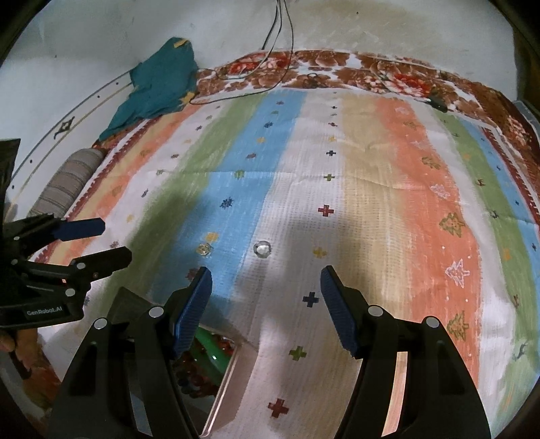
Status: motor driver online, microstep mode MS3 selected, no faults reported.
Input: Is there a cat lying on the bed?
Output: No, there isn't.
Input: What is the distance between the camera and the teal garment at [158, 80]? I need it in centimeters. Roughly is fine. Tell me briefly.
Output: The teal garment at [158, 80] sits about 66 centimeters away.
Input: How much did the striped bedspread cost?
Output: The photo can't show that.
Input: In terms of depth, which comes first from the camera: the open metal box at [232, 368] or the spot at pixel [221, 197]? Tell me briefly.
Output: The open metal box at [232, 368] is in front.
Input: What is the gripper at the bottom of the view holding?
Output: Nothing, its jaws look empty.
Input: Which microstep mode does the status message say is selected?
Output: MS3
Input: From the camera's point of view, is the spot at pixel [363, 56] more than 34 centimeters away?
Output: Yes.
